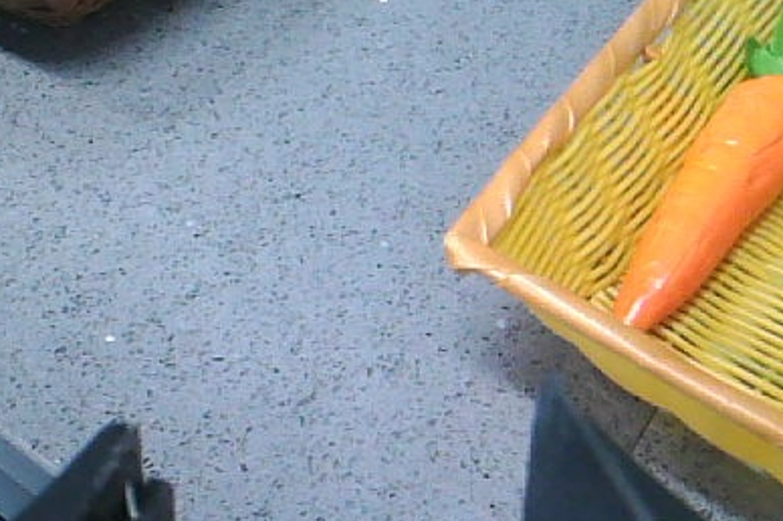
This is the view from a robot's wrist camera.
| L/R of the toy carrot w.r.t. gripper | right |
| the toy carrot forward distance from tips along the tool axis (centimetres) | 26.4 |
